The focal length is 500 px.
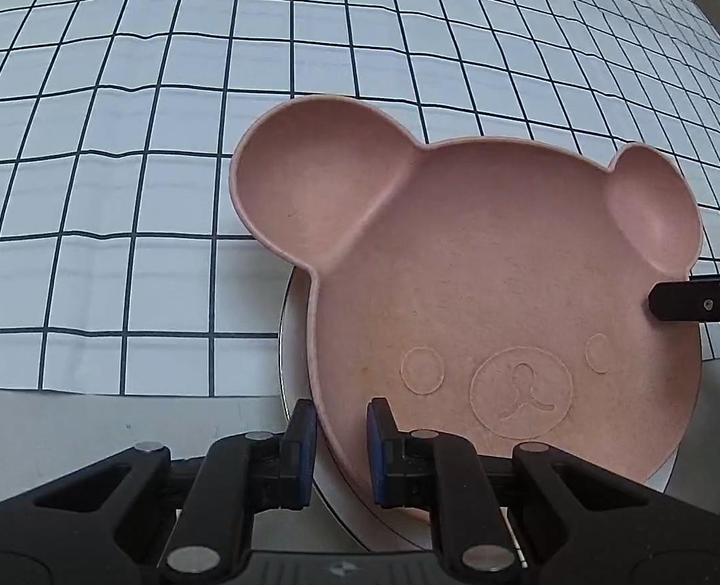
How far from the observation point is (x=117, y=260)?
8.25 inches

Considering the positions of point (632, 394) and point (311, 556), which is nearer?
point (311, 556)

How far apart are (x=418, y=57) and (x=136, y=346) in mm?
246

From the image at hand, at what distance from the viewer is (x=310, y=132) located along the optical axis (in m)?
0.179

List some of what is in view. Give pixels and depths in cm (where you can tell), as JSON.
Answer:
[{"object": "pink bear-shaped plate", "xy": [489, 281], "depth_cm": 20.0}, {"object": "white round plate", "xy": [295, 353]}, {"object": "checked cloth", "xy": [78, 111], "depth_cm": 23.2}]

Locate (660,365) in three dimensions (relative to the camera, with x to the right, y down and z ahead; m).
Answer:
(0.140, 0.034, 0.203)

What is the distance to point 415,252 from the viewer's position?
0.193m

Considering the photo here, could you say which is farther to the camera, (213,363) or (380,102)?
(380,102)

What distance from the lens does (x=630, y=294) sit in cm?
21.3

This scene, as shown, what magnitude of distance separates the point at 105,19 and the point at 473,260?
274 mm

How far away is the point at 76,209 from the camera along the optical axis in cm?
21.3

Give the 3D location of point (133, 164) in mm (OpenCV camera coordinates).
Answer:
(-113, -65, 228)

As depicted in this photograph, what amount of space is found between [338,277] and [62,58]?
0.231 m

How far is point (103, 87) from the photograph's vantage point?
24.1cm

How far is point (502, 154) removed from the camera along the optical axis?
0.202 metres

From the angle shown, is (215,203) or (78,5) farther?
(78,5)

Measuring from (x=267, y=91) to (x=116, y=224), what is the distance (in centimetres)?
11.4

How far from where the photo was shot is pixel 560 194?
21.1 cm
